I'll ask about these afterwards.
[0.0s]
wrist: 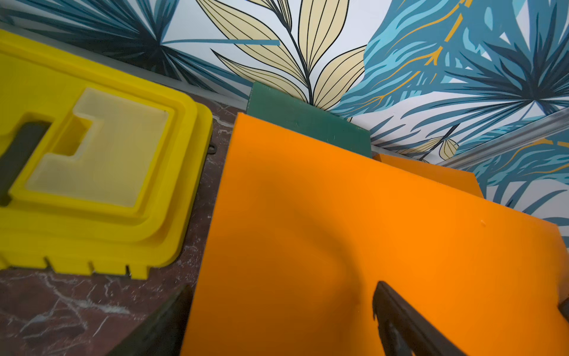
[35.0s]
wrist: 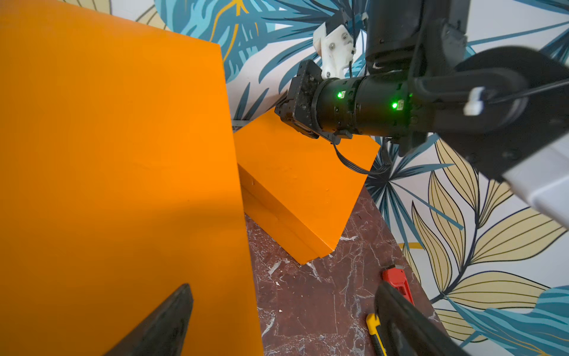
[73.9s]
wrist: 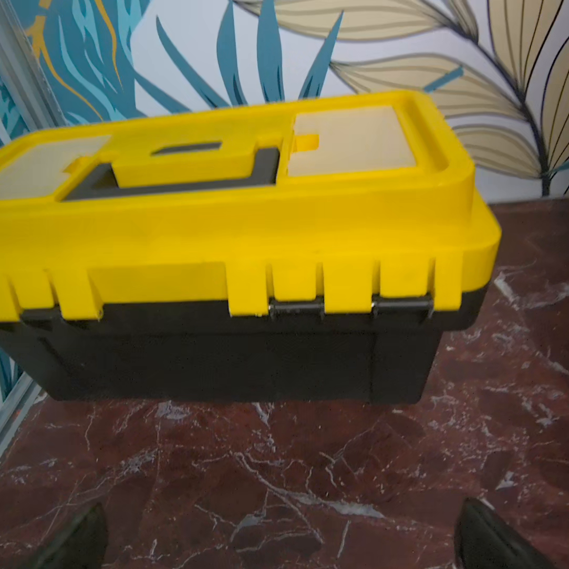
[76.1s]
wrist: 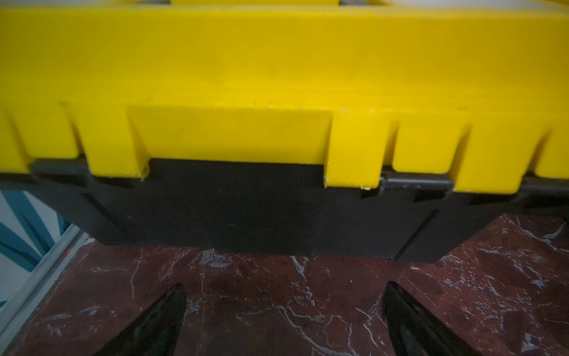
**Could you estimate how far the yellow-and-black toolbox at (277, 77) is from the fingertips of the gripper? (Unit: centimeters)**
8.8 cm

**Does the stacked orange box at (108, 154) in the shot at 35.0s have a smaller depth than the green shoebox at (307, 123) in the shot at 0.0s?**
yes

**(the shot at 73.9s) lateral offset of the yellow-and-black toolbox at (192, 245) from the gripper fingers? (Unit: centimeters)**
4.7 cm to the left

